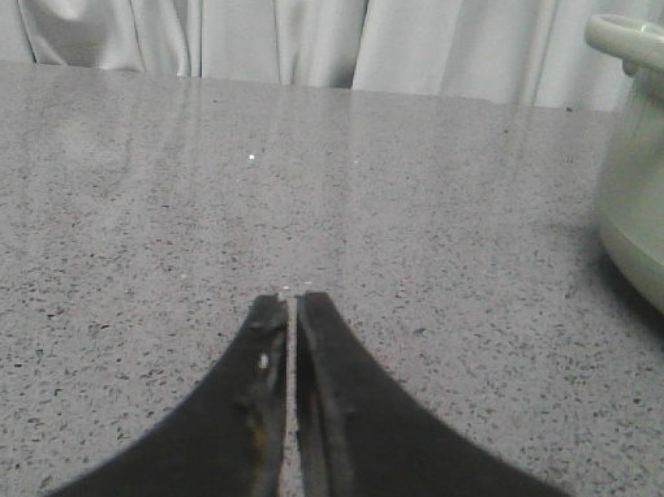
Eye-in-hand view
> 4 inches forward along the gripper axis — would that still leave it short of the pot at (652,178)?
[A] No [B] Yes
[B] Yes
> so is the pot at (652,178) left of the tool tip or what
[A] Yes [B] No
[B] No
